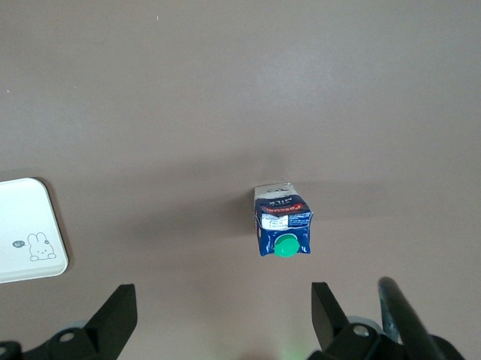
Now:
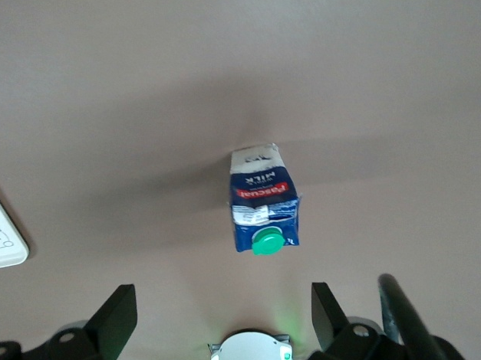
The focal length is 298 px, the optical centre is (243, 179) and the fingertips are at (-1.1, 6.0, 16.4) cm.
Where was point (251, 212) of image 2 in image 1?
[275, 219]
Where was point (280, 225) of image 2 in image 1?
[296, 233]
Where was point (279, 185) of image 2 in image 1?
[296, 205]
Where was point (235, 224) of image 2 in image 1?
[262, 229]
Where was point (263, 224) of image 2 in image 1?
[284, 229]
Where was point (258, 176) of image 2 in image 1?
[279, 200]
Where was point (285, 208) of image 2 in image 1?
[301, 218]
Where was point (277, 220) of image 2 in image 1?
[294, 228]
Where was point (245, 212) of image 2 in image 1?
[271, 219]
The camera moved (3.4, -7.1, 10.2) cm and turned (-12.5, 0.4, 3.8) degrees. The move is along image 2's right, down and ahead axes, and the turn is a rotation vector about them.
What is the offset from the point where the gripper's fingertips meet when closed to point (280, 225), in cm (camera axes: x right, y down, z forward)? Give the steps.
In image 1: (296, 233)
Lens distortion: small
With the camera's turn undone = (296, 233) rotated by (12.5, -0.4, -3.8) degrees = (294, 164)
Disparity in y = 164 - 225 = -61 px
Pixels from centre = 164 - 179 = -15 px
Depth = (focal length × move down - pixels from centre × move ahead) / disparity = (298 × (-7.1) - (-15) × 10.2) / (-61) = (-2115.8 - (-153)) / (-61) = -1962.8 / (-61) = 32.2 cm
Right of the camera = (x - centre x) × depth / focal length = (280 - 243) × 32.2 / 298 = 4.0 cm
Down from the camera = (y - centre y) × depth / focal length = (225 - 179) × 32.2 / 298 = 5.0 cm
Offset = (right, down, depth) - fingertips = (4.0, 5.0, 32.2) - (-1.1, 6.0, 16.4) = (5.1, -1.0, 15.8) cm
Between the fingers? no
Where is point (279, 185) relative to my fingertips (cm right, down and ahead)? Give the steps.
In image 1: (296, 205)
Lens distortion: small
With the camera's turn undone = (296, 205) rotated by (12.5, -0.4, -3.8) degrees = (294, 136)
Disparity in y = 136 - 185 = -49 px
Pixels from centre = 136 - 179 = -43 px
Depth = (focal length × move down - pixels from centre × move ahead) / disparity = (298 × (-7.1) - (-43) × 10.2) / (-49) = (-2115.8 - (-438.6)) / (-49) = -1677.2 / (-49) = 34.2 cm
Right of the camera = (x - centre x) × depth / focal length = (279 - 243) × 34.2 / 298 = 4.1 cm
Down from the camera = (y - centre y) × depth / focal length = (185 - 179) × 34.2 / 298 = 0.7 cm
Offset = (right, down, depth) - fingertips = (4.1, 0.7, 34.2) - (-1.1, 6.0, 16.4) = (5.2, -5.3, 17.8) cm
Between the fingers? no
